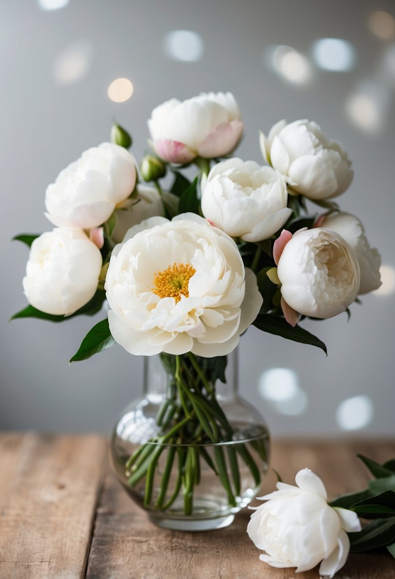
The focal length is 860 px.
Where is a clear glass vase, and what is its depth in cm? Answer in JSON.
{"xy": [189, 457], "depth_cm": 73.5}
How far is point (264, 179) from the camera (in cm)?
67.9
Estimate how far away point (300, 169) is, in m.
0.688
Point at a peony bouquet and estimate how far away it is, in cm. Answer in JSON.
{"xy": [199, 260], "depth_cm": 63.5}
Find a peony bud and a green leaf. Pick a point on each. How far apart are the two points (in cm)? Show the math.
Peony bud: at (319, 273), depth ≈ 63.0 cm
Green leaf: at (50, 317), depth ≈ 75.7 cm
Difference across the image ≈ 22.2 cm
Depth difference = 75.7 - 63.0 = 12.7 cm
Distance = √(difference across the image² + depth difference²) = √(22.2² + 12.7²) = 25.6 cm
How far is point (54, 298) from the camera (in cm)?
68.1
